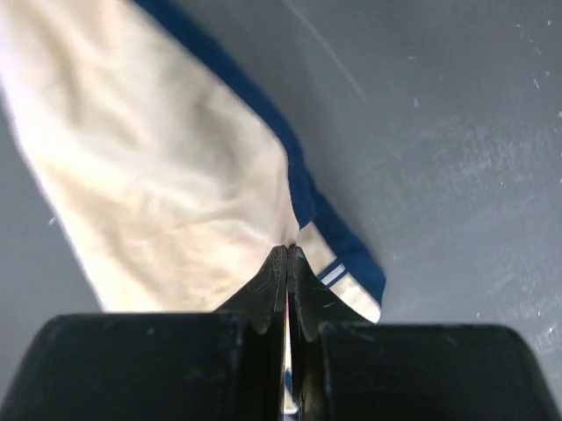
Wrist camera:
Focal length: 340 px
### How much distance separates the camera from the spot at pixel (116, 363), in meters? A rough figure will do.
0.03

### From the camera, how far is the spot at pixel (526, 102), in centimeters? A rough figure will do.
15

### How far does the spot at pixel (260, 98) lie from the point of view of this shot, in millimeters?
156

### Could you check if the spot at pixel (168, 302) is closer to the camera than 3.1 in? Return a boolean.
False

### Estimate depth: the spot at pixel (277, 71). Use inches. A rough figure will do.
6

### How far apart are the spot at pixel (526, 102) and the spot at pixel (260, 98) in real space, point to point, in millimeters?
118

